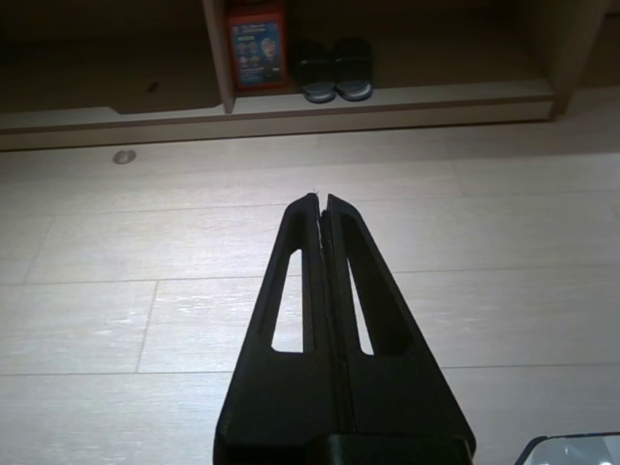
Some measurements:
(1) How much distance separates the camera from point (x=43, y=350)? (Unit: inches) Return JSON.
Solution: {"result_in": 32.3}
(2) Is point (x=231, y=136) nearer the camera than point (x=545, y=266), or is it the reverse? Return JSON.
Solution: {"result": "point (x=545, y=266)"}
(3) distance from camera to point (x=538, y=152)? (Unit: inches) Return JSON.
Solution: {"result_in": 44.5}
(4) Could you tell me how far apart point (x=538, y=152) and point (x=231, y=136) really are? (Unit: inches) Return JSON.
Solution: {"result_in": 29.0}
